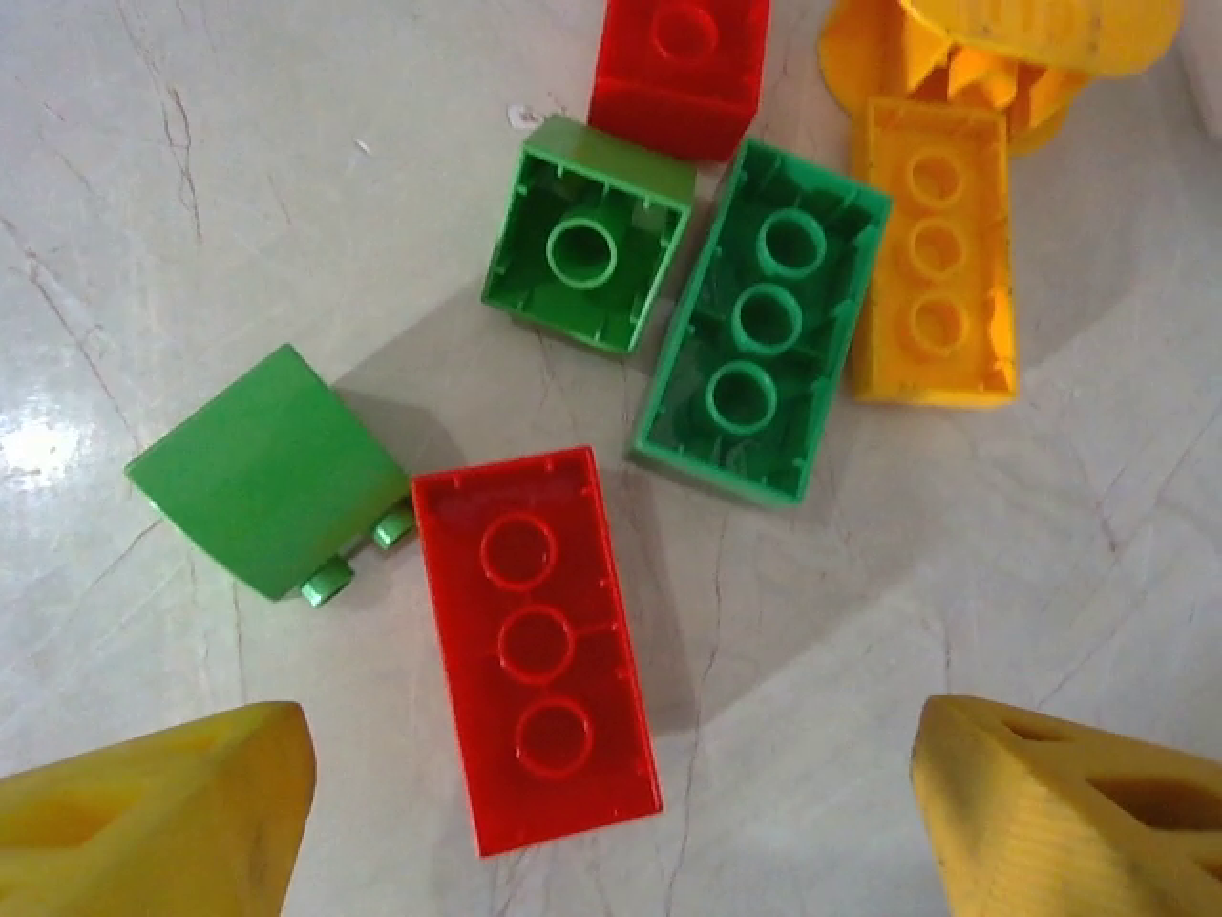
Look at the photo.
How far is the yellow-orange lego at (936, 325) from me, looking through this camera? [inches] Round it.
6in.
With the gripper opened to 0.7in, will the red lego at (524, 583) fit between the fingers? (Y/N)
N.
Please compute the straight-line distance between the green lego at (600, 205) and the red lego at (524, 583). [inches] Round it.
3in.
